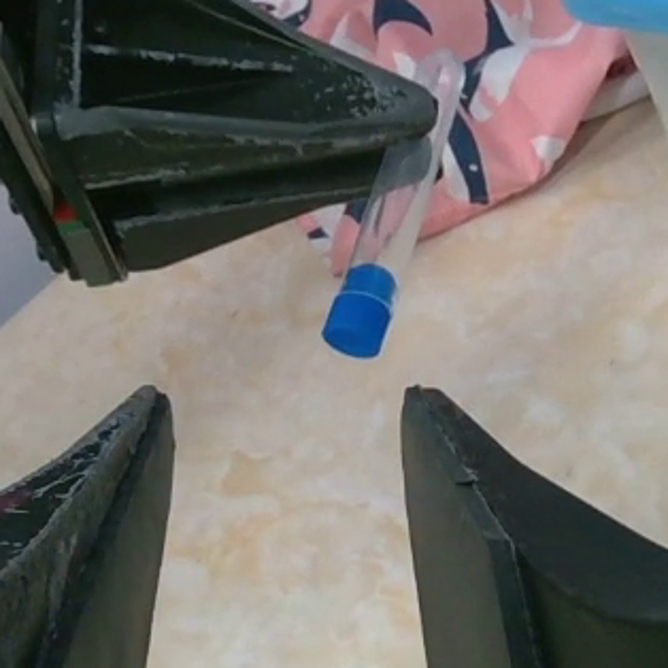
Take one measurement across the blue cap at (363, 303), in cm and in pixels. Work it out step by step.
True size ≈ 1.9 cm
Edges: (347, 353), (376, 266)
Apparent size = sqrt((376 - 347)^2 + (353 - 266)^2) = 92 px
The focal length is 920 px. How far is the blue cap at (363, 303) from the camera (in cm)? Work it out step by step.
Distance from the camera = focal length * true size / apparent size = 920 * 1.9 / 92 = 19.0 cm
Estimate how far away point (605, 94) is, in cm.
54.8
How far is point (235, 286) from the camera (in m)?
0.629
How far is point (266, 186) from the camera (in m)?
0.221
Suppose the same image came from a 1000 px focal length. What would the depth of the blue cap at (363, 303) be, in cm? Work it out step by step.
Distance from the camera = focal length * true size / apparent size = 1000 * 1.9 / 92 = 20.7 cm
